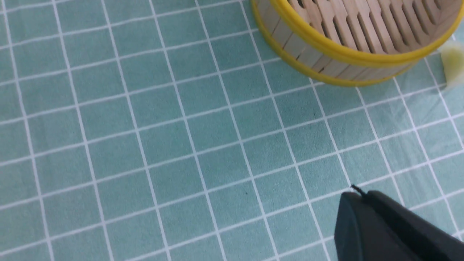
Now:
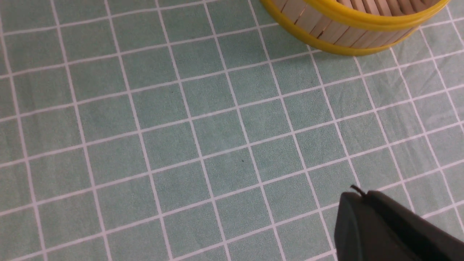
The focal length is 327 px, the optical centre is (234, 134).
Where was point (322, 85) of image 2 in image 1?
[325, 117]
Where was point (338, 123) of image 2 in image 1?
[341, 154]
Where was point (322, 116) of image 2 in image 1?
[325, 148]
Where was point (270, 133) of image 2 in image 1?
[274, 166]
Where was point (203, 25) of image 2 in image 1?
[208, 63]
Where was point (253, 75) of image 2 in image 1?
[256, 109]
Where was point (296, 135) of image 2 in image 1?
[299, 166]
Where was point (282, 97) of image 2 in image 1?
[284, 130]
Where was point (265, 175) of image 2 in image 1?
[269, 207]
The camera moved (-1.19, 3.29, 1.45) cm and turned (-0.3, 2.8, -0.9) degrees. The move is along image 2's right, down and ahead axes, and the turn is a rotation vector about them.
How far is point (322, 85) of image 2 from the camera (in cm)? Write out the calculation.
In image 1: (325, 117)
Lens distortion: small
With the camera's turn undone = (325, 117) rotated by (0.3, -2.8, 0.9) degrees = (308, 117)
Shift in y = 117 - 85 = 32 px
Pixels from centre = 117 - 134 = -17 px
Depth = (focal length · move down - pixels from centre · move ahead) / shift = (327 · 3.29 - (-17) · 1.45) / 32 = (1075.83 - (-24.65)) / 32 = 1100.48 / 32 = 34.4 cm
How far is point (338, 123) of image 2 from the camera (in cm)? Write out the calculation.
In image 1: (341, 154)
Lens distortion: small
With the camera's turn undone = (341, 154) rotated by (0.3, -2.8, 0.9) degrees = (323, 154)
Shift in y = 154 - 123 = 31 px
Pixels from centre = 154 - 134 = 20 px
Depth = (focal length · move down - pixels from centre · move ahead) / shift = (327 · 3.29 - 20 · 1.45) / 31 = (1075.83 - 29) / 31 = 1046.83 / 31 = 33.8 cm
